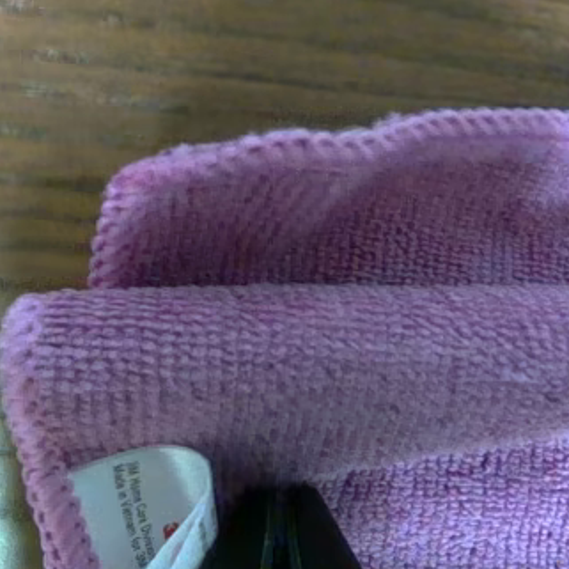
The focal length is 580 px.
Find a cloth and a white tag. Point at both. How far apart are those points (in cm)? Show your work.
Cloth: pixel (472, 314), depth ≈ 8.4 cm
White tag: pixel (144, 488), depth ≈ 7.9 cm
Gap in the image plane ≈ 5.3 cm
Depth gap = 8.4 - 7.9 = 0.5 cm
Straight-line distance = √(gap in the image plane² + depth gap²) = √(5.3² + 0.5²) = 5.3 cm
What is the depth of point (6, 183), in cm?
8.5
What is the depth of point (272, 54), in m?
0.088
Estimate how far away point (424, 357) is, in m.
0.081
